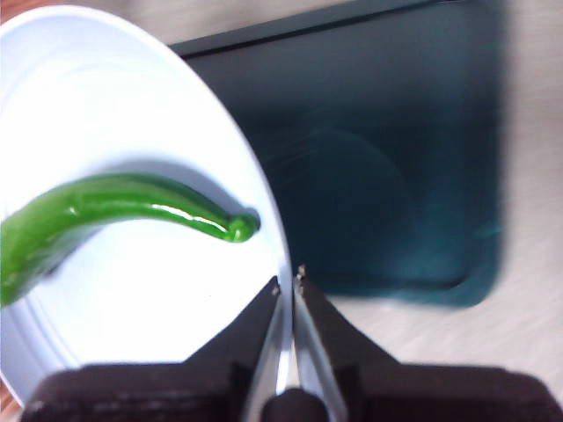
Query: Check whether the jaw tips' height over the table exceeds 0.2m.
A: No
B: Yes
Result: A
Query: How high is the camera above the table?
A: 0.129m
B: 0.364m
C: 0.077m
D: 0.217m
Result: D
